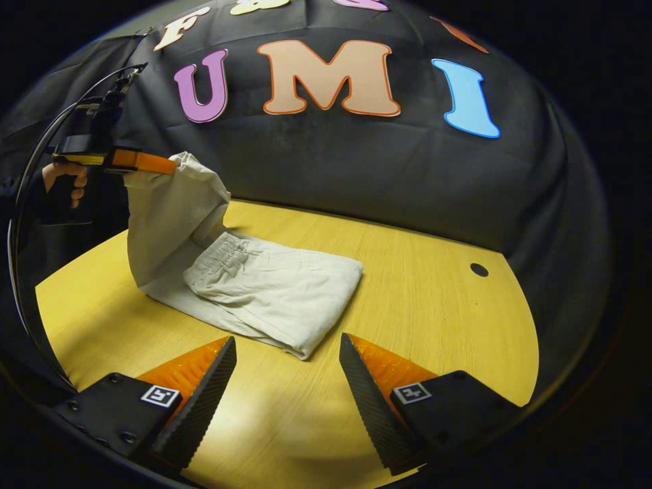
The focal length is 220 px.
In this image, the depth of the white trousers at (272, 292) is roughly three hundred thirteen millimetres.
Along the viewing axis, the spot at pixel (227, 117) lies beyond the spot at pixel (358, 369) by four hundred forty-nine millimetres.
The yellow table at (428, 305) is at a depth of three hundred forty-eight millimetres.
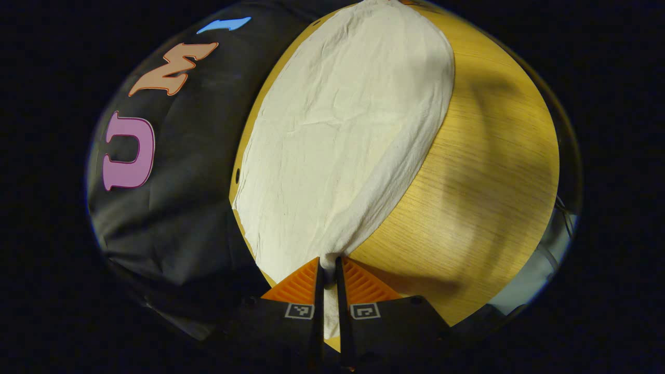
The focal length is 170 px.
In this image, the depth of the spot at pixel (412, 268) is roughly ninety-two millimetres.
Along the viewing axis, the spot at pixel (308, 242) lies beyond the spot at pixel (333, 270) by forty-eight millimetres.
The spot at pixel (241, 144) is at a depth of five hundred fourteen millimetres.
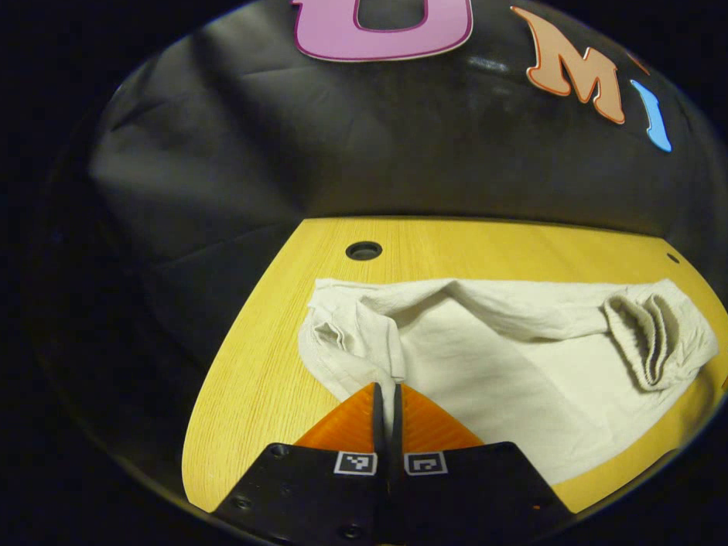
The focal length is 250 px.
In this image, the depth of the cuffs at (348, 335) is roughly one hundred ninety-six millimetres.
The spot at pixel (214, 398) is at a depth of one hundred sixty-four millimetres.
